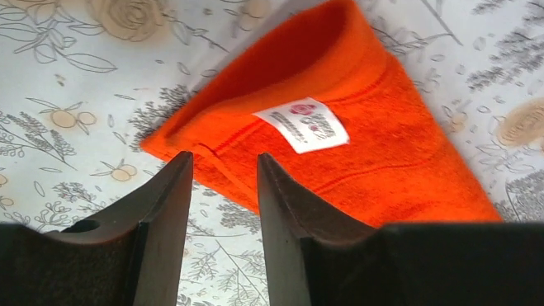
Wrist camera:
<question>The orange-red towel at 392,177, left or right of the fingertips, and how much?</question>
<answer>4.1 in right</answer>
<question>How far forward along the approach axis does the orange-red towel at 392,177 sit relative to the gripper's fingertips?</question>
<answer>1.1 in</answer>
